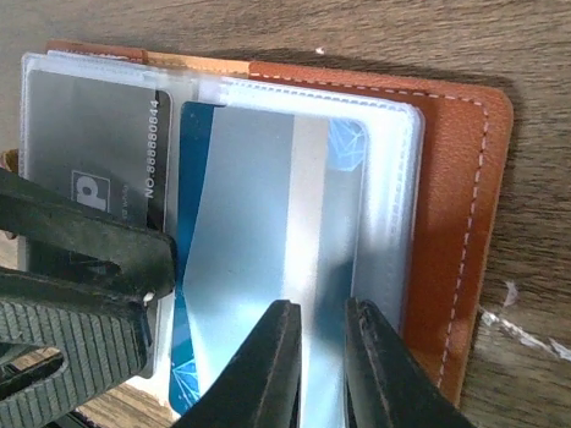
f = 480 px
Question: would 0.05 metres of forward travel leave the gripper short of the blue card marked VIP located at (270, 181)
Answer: No

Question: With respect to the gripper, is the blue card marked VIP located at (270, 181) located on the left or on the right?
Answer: Left

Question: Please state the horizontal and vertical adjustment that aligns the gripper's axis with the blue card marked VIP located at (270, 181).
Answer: Left: 0.012 metres, up: 0.023 metres

